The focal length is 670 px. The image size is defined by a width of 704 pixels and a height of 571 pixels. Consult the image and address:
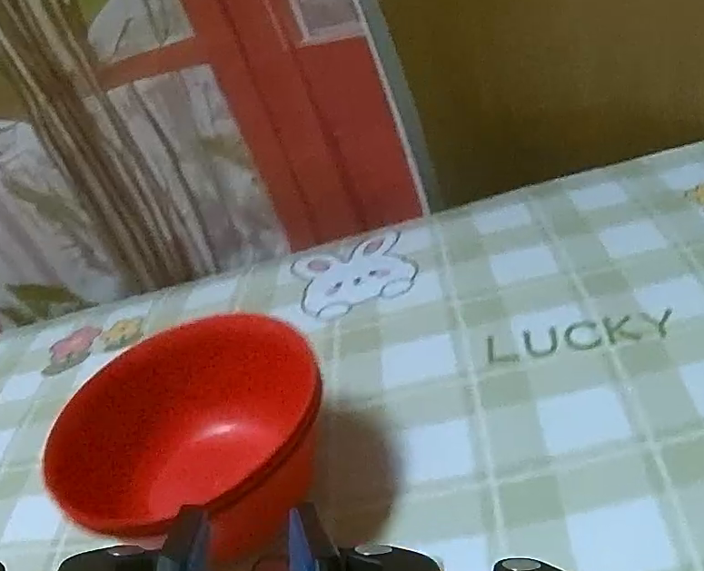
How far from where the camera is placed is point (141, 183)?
49.1 cm

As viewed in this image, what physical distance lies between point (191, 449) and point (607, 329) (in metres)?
0.203

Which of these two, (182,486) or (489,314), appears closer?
(182,486)

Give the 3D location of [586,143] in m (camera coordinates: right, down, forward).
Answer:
(0.182, -0.111, 0.495)

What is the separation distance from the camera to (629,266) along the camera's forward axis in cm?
34.3

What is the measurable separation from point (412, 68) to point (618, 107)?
160 millimetres

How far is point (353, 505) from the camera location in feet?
0.862

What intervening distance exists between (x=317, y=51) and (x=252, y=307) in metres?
0.176

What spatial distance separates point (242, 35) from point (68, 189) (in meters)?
0.181

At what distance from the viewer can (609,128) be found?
19.12 inches

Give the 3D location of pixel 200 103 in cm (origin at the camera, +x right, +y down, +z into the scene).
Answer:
(-10.1, -12.7, 44.9)

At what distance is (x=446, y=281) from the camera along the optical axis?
380 millimetres

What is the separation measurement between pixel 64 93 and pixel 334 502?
34.6cm

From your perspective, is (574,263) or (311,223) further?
(311,223)

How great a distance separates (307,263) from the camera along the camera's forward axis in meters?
0.451

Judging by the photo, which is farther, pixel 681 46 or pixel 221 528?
pixel 681 46

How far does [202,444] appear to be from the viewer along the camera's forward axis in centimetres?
29.8

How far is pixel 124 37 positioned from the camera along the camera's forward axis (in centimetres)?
42.2

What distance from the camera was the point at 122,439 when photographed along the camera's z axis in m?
0.284

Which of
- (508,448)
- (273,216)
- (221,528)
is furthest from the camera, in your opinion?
(273,216)

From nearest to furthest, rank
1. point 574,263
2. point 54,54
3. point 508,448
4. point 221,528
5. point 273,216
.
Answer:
point 221,528 < point 508,448 < point 574,263 < point 54,54 < point 273,216

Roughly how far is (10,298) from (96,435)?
0.334m

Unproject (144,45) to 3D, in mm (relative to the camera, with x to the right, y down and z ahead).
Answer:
(-134, -166, 426)
